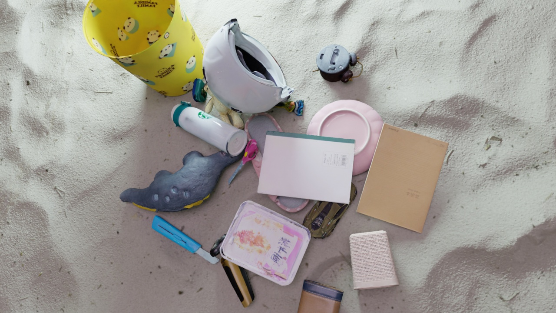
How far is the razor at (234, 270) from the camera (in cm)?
90.9
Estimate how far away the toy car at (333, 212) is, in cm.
91.2
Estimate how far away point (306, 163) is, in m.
0.905
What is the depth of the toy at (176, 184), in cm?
98.2
